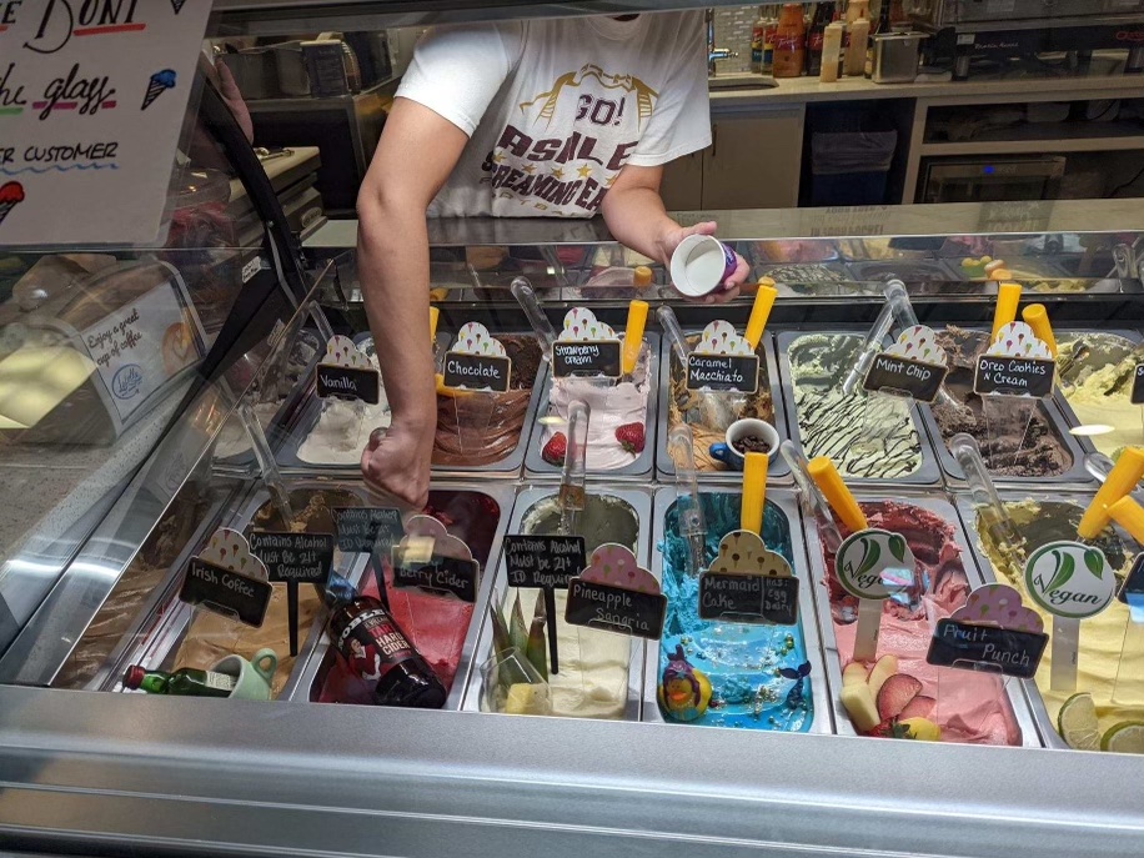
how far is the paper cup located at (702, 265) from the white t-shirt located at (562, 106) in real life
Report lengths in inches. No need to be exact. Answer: 11in
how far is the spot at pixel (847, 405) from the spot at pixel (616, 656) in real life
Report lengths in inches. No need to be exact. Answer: 23in
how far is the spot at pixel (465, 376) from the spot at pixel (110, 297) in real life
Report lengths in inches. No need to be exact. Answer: 17in
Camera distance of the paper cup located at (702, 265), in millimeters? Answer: 1448mm
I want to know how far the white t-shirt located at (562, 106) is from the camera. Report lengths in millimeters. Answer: 1481mm
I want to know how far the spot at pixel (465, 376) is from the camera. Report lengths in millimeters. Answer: 1413mm
